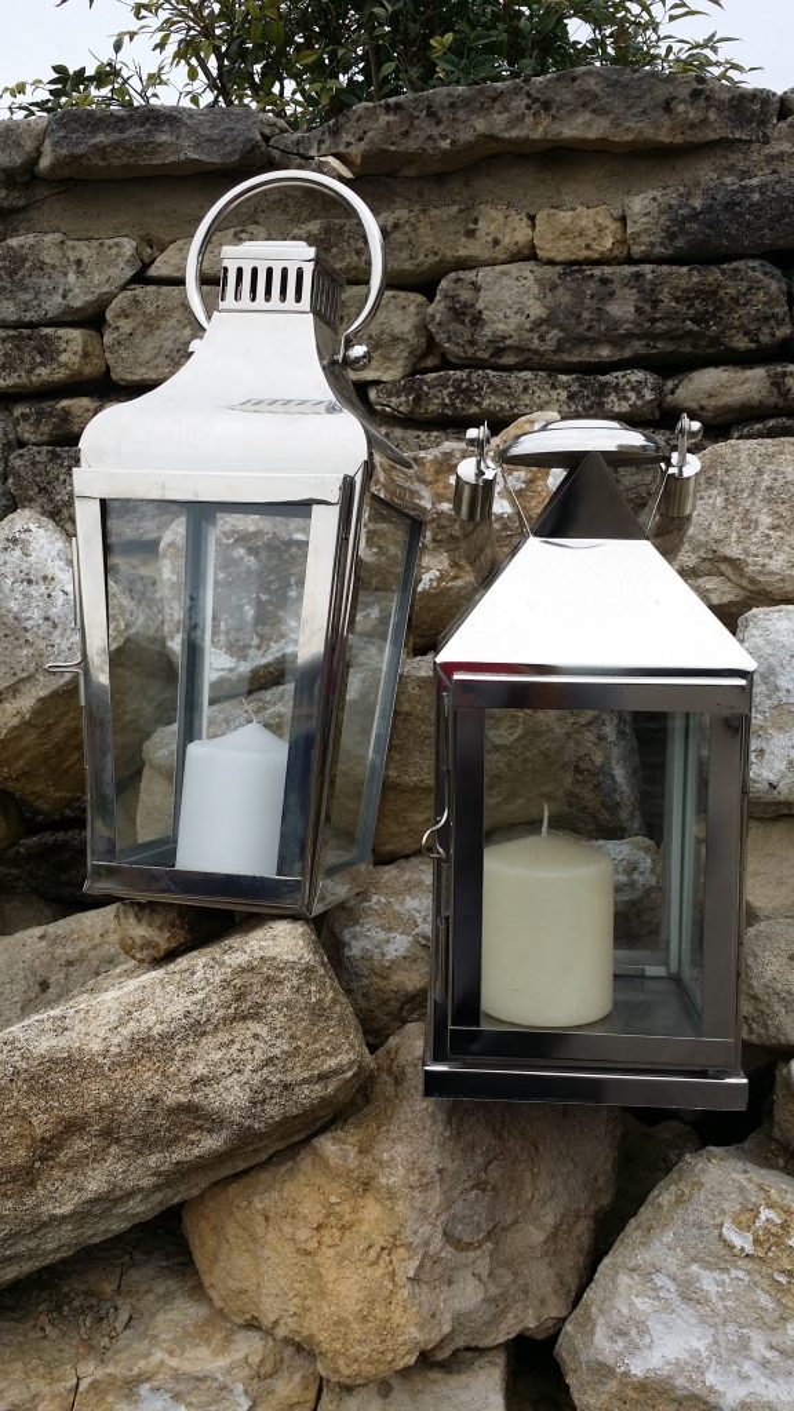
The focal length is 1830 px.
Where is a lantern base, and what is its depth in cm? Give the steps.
Position in the image: (587, 1086)
Endpoints: (423, 1080), (746, 1093)
Size in the image = sqrt((746 - 423)**2 + (1093 - 1080)**2) = 323 px
Physical size ~ 17.4 cm
Distance from the camera = focal length * physical size / size in the image = 1830 * 17.4 / 323 = 98.6 cm
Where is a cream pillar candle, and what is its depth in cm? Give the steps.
Position in the image: (547, 932)
Endpoints: (546, 820), (549, 1027)
Size in the image = sqrt((549 - 546)**2 + (1027 - 820)**2) = 207 px
Physical size ~ 11.4 cm
Distance from the camera = focal length * physical size / size in the image = 1830 * 11.4 / 207 = 100.8 cm
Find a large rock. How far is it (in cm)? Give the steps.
Position in the image: (541, 119)
Endpoints: (275, 141), (778, 102)
Size in the image = sqrt((778 - 275)**2 + (141 - 102)**2) = 505 px
Physical size ~ 36.8 cm
Distance from the camera = focal length * physical size / size in the image = 1830 * 36.8 / 505 = 133.4 cm
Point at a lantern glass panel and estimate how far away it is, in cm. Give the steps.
Position in the image: (210, 684)
Endpoints: (201, 503), (218, 870)
Size in the image = sqrt((218 - 201)**2 + (870 - 503)**2) = 367 px
Physical size ~ 21.2 cm
Distance from the camera = focal length * physical size / size in the image = 1830 * 21.2 / 367 = 105.7 cm
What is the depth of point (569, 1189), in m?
1.075
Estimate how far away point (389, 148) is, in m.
1.358
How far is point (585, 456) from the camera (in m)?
1.030
